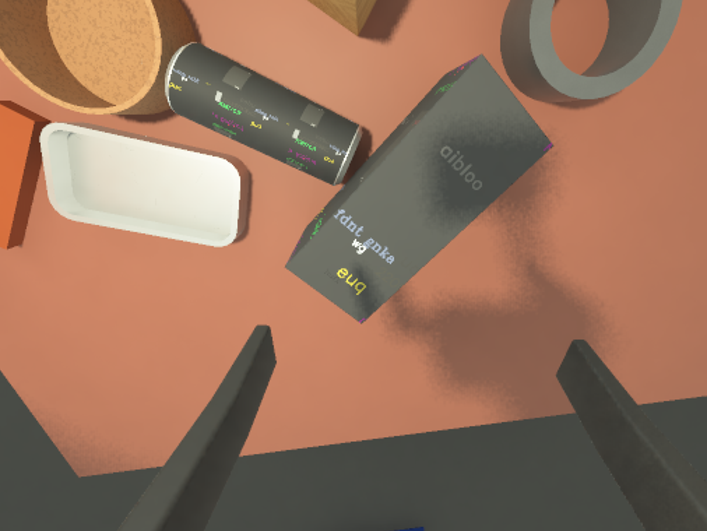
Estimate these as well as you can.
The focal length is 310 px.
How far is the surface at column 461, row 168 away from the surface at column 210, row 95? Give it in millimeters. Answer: 176
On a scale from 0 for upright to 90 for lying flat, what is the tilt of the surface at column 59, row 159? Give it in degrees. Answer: 0
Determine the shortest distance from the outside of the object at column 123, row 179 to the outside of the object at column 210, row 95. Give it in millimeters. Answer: 20
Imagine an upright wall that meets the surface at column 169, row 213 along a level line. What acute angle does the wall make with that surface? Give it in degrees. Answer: 90
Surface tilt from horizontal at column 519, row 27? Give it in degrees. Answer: 90
